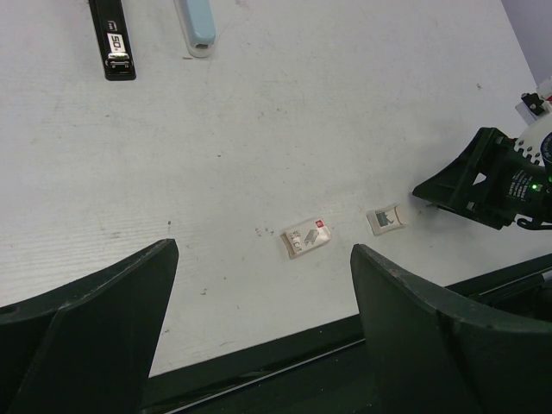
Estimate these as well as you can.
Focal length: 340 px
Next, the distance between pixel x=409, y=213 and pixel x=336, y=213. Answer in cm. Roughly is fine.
about 12cm
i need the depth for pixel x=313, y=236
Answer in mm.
about 389mm
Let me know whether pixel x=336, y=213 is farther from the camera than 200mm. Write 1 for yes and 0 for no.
1
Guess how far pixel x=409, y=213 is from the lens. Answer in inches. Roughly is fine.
about 19in
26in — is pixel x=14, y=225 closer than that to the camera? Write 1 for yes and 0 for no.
1
